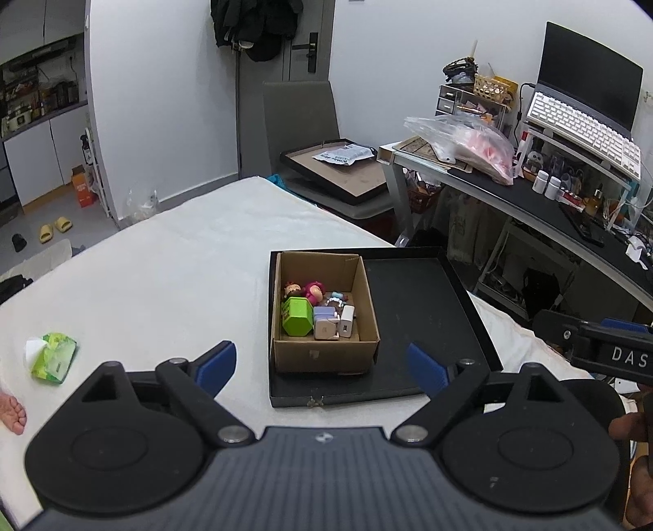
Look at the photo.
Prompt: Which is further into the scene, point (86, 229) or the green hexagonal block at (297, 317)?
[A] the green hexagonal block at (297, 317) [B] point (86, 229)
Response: [B] point (86, 229)

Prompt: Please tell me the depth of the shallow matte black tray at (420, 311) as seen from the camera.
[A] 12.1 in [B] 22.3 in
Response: [B] 22.3 in

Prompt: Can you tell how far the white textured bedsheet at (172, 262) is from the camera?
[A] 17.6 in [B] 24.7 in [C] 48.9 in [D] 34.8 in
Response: [B] 24.7 in

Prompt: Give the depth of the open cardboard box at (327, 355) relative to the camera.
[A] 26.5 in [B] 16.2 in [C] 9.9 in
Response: [B] 16.2 in

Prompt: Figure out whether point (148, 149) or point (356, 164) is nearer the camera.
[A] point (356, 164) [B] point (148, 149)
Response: [A] point (356, 164)

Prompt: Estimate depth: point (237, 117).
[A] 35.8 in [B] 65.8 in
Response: [B] 65.8 in

